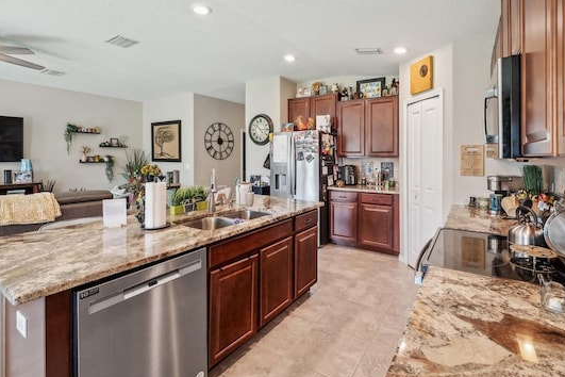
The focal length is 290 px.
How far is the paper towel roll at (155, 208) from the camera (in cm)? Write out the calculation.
Opposite edges: (155, 182), (155, 229)
Physical span ≈ 29.6 cm
Apparent span = 229 - 182 = 47 px
Depth = focal length · physical span / apparent span = 290 · 29.6 / 47 = 182.6 cm
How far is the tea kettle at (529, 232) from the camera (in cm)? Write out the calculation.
Opposite edges: (525, 206), (525, 258)
Physical span ≈ 27.1 cm
Apparent span = 258 - 206 = 52 px
Depth = focal length · physical span / apparent span = 290 · 27.1 / 52 = 151.1 cm
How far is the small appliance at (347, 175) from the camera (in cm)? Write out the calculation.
Opposite edges: (348, 164), (348, 185)
Physical span ≈ 33.7 cm
Apparent span = 185 - 164 = 21 px
Depth = focal length · physical span / apparent span = 290 · 33.7 / 21 = 465.4 cm
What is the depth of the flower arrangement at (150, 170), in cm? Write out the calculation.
Opposite edges: (140, 169), (161, 170)
Physical span ≈ 16.4 cm
Apparent span = √((161 - 140)² + (170 - 169)²) = 21 px
Depth = focal length · physical span / apparent span = 290 · 16.4 / 21 = 226.5 cm
